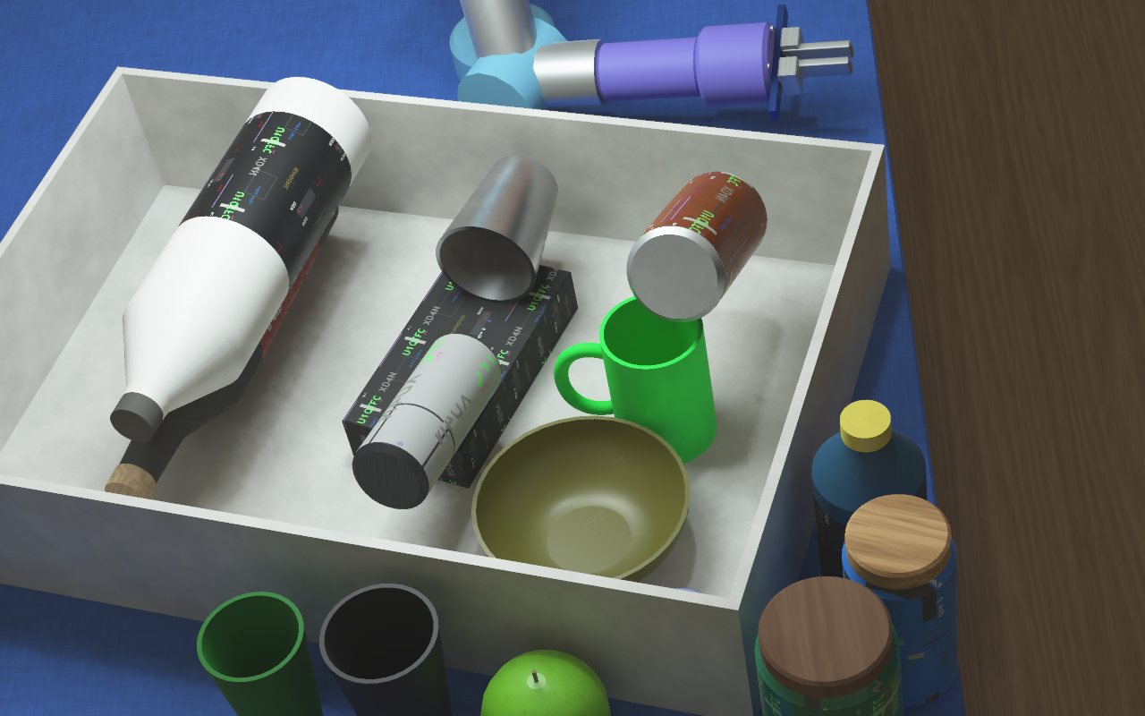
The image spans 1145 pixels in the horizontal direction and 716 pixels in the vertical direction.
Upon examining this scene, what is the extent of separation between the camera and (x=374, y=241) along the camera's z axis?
166.5cm

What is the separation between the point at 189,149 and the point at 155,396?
1.193 ft

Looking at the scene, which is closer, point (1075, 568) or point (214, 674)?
point (214, 674)

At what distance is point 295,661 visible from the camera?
51.09 inches

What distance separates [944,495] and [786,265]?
3.137 ft

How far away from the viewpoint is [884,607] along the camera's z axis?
1.20 metres

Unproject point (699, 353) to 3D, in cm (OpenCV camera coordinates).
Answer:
(8.4, -0.3, 141.6)

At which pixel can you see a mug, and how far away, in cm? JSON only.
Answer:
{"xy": [649, 389], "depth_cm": 141.4}

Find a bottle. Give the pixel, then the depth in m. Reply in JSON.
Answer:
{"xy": [238, 251], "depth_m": 1.448}

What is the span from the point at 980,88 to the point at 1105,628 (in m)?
0.90

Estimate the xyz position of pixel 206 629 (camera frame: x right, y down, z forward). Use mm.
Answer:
(-223, 166, 1316)

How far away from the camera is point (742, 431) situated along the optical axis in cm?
148.2

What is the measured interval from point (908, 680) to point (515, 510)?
0.30 m

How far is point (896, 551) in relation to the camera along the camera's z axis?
123.2cm

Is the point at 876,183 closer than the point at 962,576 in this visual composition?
Yes

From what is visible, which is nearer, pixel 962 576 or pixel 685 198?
pixel 685 198

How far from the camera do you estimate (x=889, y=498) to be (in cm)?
125.8

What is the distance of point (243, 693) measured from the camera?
1.30 m

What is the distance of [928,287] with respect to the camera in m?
2.70
